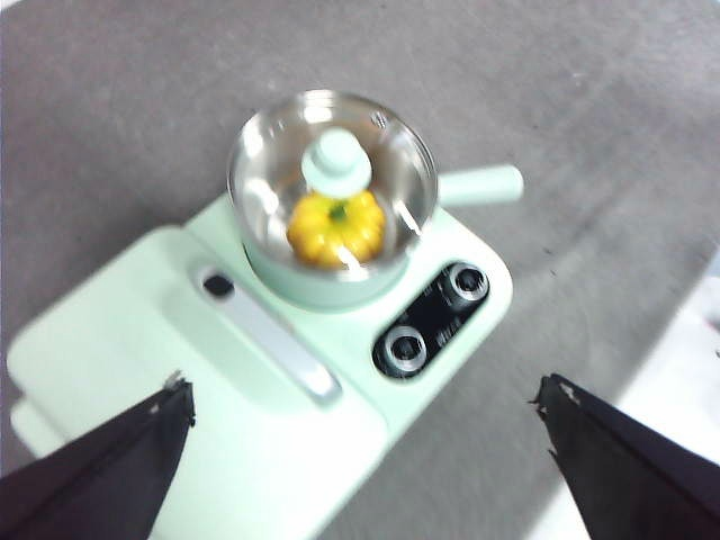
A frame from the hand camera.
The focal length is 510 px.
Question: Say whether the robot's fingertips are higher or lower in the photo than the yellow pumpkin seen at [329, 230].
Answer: Lower

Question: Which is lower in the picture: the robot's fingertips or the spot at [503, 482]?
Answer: The spot at [503, 482]

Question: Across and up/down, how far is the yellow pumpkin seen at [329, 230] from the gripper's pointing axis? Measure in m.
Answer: Left: 0.032 metres and down: 0.039 metres

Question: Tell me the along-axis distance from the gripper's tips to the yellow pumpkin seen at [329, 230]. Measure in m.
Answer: Approximately 0.281 metres

